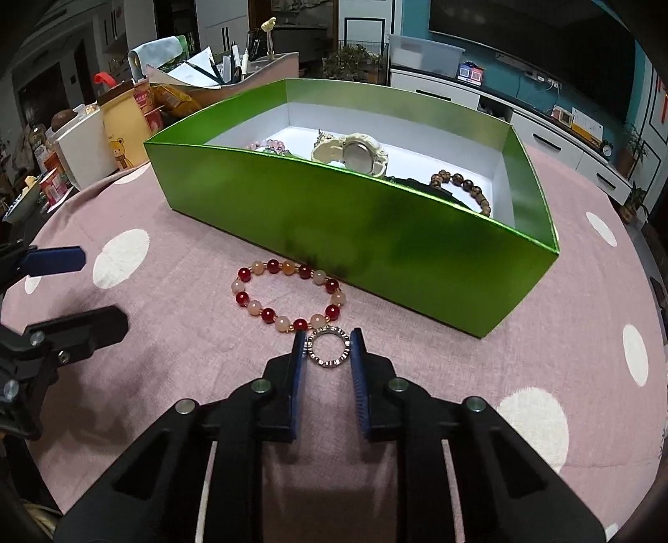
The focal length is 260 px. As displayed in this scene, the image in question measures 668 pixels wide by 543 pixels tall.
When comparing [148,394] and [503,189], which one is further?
[503,189]

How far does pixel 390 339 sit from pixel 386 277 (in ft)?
0.108

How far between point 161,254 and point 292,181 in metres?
0.133

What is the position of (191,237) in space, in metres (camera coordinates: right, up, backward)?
(-0.109, 0.027, -0.180)

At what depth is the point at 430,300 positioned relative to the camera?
0.409 feet

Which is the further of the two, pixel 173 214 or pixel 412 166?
pixel 412 166

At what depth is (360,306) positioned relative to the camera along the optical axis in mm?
143

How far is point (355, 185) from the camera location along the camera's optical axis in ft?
0.317

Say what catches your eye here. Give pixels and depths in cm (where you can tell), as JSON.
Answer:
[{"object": "desk", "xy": [439, 376], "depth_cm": 11.6}, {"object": "small silver ring", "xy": [328, 347]}]

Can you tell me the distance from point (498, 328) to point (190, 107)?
51.7 cm

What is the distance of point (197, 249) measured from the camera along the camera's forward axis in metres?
0.171

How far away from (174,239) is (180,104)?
0.324 metres

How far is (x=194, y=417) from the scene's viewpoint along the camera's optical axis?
0.061 metres

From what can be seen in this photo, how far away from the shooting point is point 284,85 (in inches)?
10.22

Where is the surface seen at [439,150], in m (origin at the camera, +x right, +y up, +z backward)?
(0.120, 0.133, -0.242)

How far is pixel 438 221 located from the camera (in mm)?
89

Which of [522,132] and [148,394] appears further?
[522,132]

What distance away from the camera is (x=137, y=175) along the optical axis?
26.2 cm
